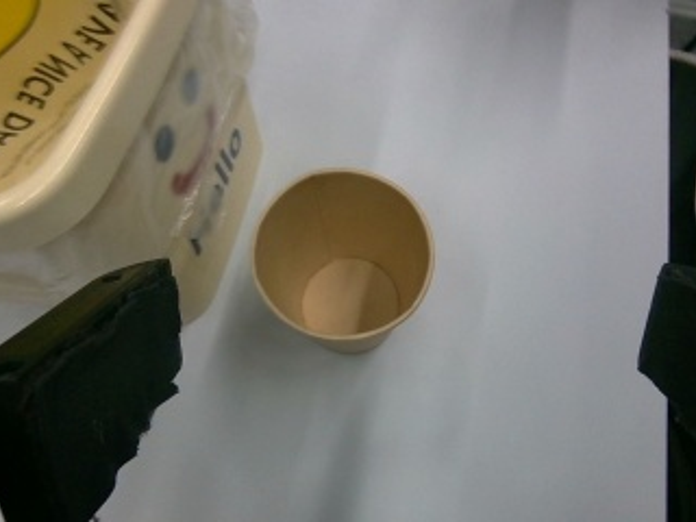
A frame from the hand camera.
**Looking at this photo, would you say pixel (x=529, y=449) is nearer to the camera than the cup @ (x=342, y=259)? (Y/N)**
Y

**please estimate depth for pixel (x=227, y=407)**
247 millimetres

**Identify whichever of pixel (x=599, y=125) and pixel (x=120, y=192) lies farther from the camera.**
pixel (x=599, y=125)

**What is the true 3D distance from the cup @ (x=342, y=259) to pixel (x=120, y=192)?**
137 millimetres

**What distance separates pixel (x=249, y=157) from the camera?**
275 millimetres

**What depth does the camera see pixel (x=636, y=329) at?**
251 millimetres

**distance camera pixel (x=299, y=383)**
250 millimetres

